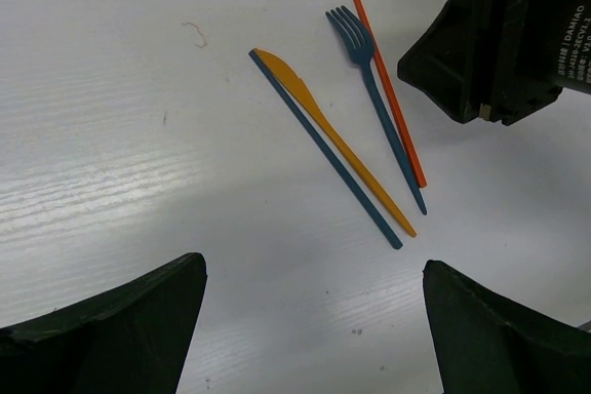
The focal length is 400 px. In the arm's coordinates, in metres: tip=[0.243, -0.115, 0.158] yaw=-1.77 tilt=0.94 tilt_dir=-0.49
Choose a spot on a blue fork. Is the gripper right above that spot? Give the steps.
Blue fork: at (356, 37)
Spot straight below the gripper: (245, 243)
Error right in the picture ≈ 0.077 m
Error up in the picture ≈ 0.153 m
Picture right, in the arm's axes = (cos(yaw), sin(yaw)) = (cos(-1.77), sin(-1.77)) = (-0.198, -0.980)
Picture up, in the arm's axes = (-sin(yaw), cos(yaw)) = (0.980, -0.198)
Move = error right × picture right + error up × picture up = 0.077 × (-0.198, -0.980) + 0.153 × (0.980, -0.198) = (0.135, -0.106) m
Target = tip + move = (0.243, -0.115) + (0.135, -0.106) = (0.378, -0.221) m
Distance to move = √(0.135² + (-0.106)²) = 0.172 m
Lined up (within 0.02 m)? 0.172 ≥ 0.02, so no
